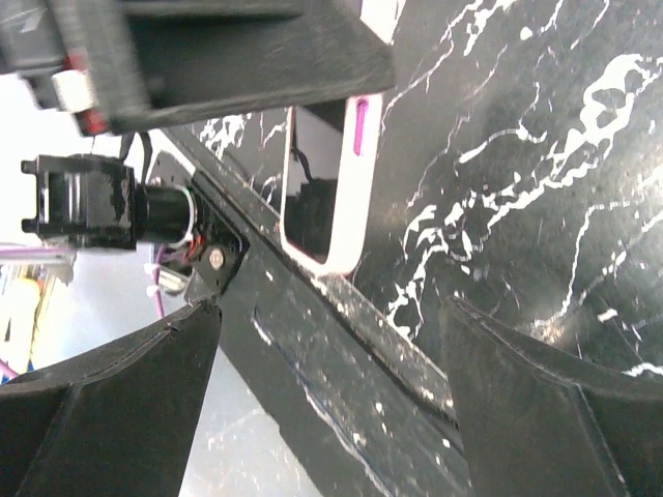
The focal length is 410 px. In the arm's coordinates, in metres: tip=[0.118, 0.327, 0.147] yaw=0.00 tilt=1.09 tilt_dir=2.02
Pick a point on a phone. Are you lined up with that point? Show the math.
Phone: at (333, 135)
Going straight down, the gripper lands at: (468, 295)
Error right in the picture ≈ 0.009 m, after correcting for the viewing angle (in raw pixels, the point is left of the landing spot)
Error up in the picture ≈ 0.060 m
Picture right, in the arm's axes = (cos(yaw), sin(yaw)) = (cos(0.00), sin(0.00)) = (1.000, 0.000)
Picture up, in the arm's axes = (-sin(yaw), cos(yaw)) = (0.000, 1.000)
Move = error right · picture right + error up · picture up = 0.009 · (1.000, 0.000) + 0.060 · (0.000, 1.000) = (0.009, 0.060) m
Target = tip + move = (0.118, 0.327) + (0.009, 0.060) = (0.127, 0.387) m
Distance to move = √(0.009² + 0.060²) = 0.061 m
Lined up (within 0.02 m)? 0.061 ≥ 0.02, so no
